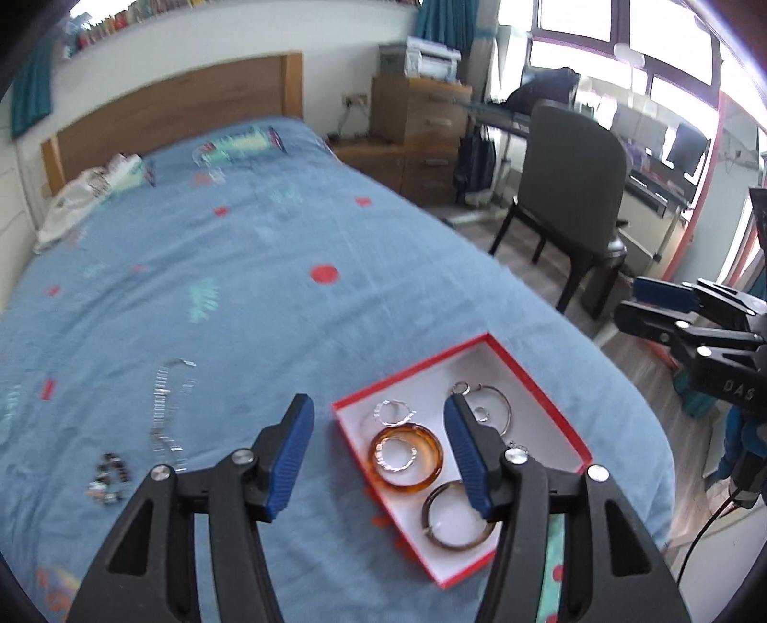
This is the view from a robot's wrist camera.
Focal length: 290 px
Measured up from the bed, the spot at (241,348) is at 0 cm.
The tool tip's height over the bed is 17 cm.
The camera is 28 cm above the bed.
